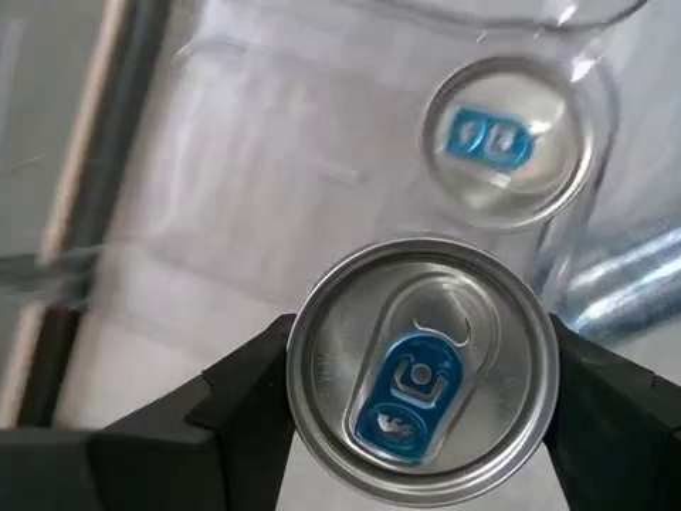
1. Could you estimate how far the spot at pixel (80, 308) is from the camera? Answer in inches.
About 12.9 inches
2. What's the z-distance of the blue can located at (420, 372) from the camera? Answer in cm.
About 8.6 centimeters
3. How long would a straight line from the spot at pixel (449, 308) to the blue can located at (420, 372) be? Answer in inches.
About 0.5 inches
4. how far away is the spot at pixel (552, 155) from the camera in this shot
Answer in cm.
About 21.2 centimeters
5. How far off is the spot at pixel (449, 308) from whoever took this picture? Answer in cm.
About 8.9 centimeters
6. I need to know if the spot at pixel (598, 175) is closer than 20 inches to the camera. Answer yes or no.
Yes
